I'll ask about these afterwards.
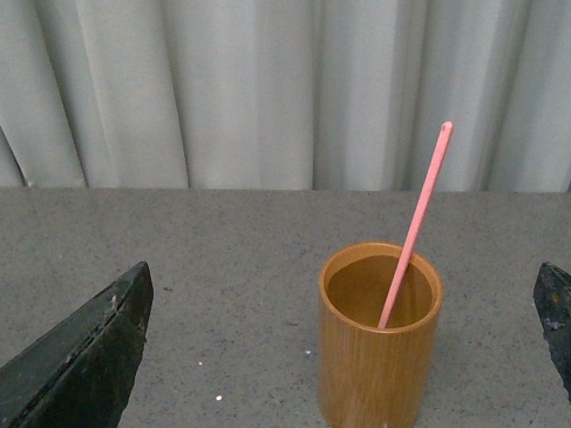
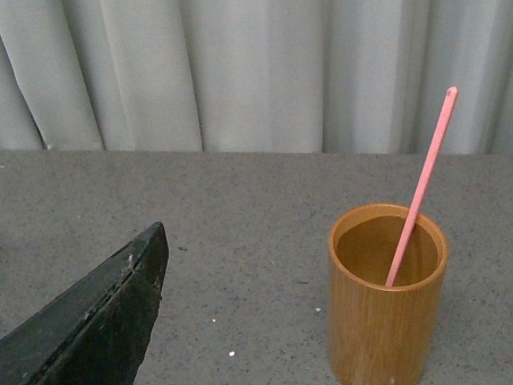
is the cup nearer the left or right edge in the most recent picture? right
